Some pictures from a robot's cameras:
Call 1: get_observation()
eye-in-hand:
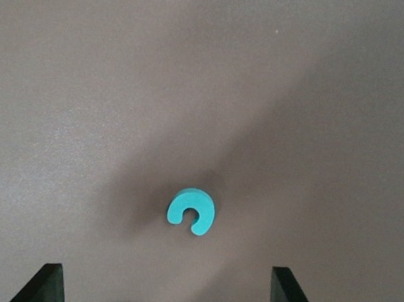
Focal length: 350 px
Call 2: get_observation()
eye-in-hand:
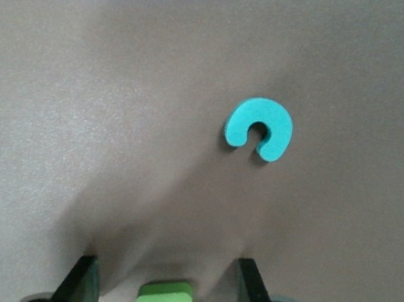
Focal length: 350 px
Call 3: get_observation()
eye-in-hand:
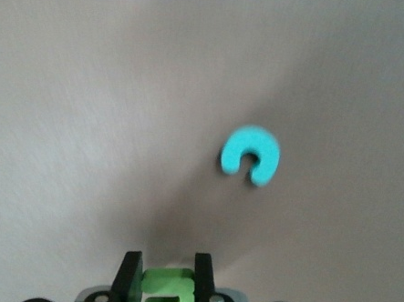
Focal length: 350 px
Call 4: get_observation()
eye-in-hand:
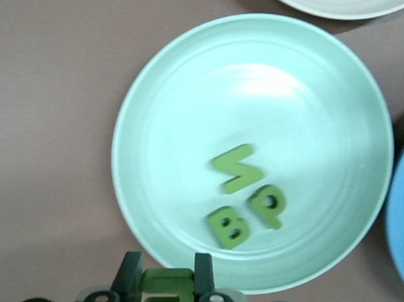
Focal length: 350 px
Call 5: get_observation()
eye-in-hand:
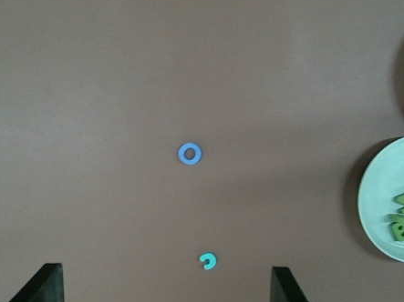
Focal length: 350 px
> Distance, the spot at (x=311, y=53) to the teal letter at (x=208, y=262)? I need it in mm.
356mm.
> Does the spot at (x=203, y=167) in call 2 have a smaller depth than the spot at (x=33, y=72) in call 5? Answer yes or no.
Yes.
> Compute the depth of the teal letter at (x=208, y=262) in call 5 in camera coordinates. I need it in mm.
542mm.
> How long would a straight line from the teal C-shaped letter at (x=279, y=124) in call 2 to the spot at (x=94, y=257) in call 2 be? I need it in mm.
94mm.
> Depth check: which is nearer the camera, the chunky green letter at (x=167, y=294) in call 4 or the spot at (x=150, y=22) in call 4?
The chunky green letter at (x=167, y=294) in call 4.
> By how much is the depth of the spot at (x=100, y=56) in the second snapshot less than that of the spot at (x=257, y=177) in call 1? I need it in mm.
61mm.
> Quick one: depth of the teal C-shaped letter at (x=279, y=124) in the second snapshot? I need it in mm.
134mm.
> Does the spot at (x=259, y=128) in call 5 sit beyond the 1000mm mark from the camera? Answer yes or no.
No.
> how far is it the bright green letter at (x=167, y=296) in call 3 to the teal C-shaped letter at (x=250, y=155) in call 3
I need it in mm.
72mm.
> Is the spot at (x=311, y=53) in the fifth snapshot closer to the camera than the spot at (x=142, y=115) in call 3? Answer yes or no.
No.
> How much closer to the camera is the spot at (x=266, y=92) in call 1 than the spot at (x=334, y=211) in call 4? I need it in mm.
90mm.
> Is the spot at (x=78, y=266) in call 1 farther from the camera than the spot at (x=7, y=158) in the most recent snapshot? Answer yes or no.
No.
